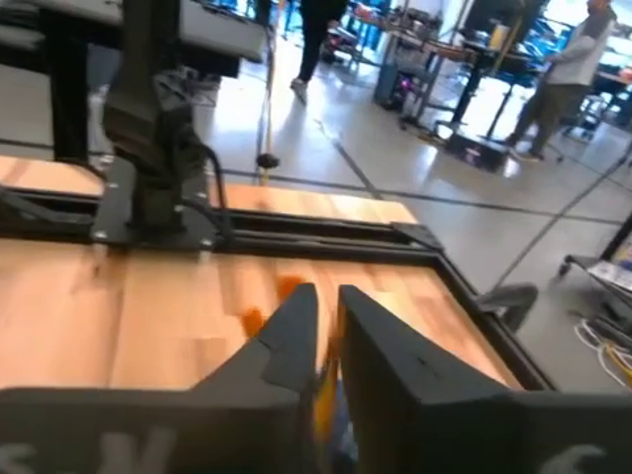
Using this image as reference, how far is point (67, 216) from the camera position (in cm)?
42.9

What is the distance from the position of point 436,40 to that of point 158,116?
4.84 meters

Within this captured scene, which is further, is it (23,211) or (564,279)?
(564,279)

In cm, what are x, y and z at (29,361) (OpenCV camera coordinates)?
(-21.6, 9.4, 30.6)

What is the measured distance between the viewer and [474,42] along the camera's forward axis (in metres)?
4.32

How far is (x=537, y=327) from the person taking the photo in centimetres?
207.4

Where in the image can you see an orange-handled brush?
(324, 383)

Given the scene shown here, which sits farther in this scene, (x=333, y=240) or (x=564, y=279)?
(x=564, y=279)

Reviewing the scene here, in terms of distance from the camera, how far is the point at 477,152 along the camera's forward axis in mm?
4160

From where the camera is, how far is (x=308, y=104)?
4.50 metres

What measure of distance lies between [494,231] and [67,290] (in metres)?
2.92

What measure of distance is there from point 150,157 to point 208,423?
15.41 inches

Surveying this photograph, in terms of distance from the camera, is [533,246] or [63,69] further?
[533,246]

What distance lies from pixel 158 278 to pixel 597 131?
575.1cm

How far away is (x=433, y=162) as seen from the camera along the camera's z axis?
12.748 feet

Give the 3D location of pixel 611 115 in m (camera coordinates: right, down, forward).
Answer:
(3.247, -1.341, 4.855)

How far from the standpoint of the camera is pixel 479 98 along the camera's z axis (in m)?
4.67

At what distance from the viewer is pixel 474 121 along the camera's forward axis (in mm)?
4689
